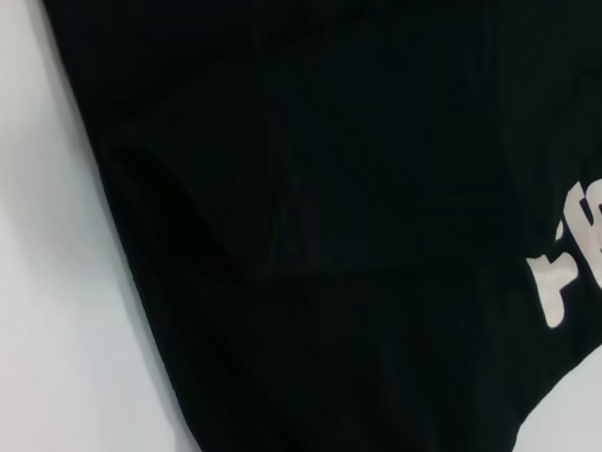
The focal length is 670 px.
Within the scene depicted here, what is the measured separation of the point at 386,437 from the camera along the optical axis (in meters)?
0.233

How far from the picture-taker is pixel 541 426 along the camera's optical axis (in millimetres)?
307

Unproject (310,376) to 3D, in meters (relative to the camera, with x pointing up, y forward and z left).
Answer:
(-0.048, 0.211, -0.003)

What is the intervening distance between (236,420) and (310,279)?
0.050m

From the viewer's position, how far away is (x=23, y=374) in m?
0.150

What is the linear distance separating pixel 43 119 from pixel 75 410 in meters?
0.070

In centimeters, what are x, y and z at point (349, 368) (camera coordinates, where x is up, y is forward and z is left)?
(-4.8, 22.2, -1.6)

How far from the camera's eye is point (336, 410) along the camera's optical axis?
218 millimetres

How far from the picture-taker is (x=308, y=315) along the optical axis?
0.214 m

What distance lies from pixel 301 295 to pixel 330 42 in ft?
0.287

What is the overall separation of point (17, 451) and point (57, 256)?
0.045 metres

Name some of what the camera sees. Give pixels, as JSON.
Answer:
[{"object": "shirt", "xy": [332, 238]}]

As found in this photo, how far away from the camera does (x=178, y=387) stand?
0.589 feet

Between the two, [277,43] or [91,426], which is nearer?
[91,426]

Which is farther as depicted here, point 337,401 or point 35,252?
point 337,401

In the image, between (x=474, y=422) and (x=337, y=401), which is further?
(x=474, y=422)

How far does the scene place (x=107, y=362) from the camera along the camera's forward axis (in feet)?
0.542

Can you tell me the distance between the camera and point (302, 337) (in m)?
0.211
